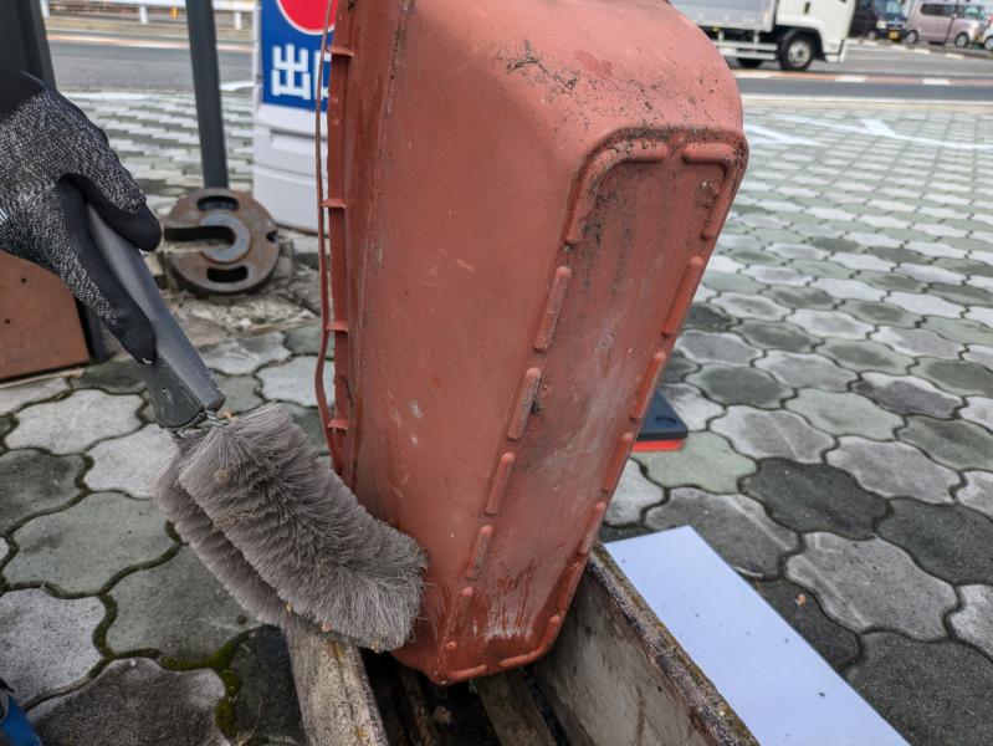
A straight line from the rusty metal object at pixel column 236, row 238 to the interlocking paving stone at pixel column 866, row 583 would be 112 centimeters long.
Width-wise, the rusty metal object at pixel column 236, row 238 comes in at 20 centimeters.
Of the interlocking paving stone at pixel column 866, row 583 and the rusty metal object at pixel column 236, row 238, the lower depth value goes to the interlocking paving stone.
